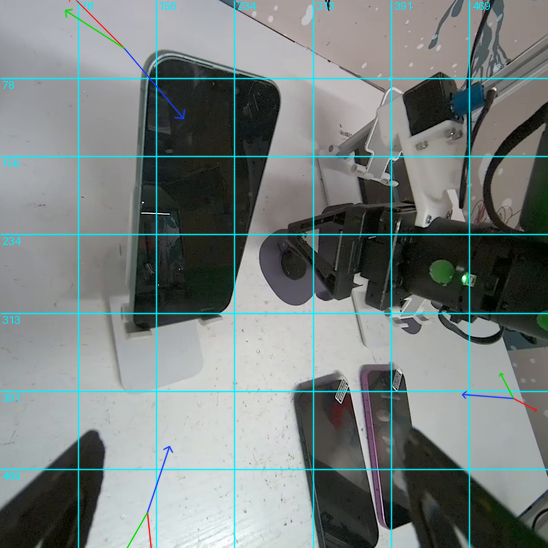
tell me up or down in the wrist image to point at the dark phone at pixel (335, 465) Down.
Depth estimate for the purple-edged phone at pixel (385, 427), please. 35.1 cm.
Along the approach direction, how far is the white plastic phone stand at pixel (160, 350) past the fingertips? 13.2 cm.
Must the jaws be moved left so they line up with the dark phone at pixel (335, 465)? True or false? False.
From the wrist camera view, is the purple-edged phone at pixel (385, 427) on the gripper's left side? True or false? False.
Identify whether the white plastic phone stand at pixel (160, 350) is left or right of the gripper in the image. Left.
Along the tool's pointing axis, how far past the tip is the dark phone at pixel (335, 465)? 12.8 cm.
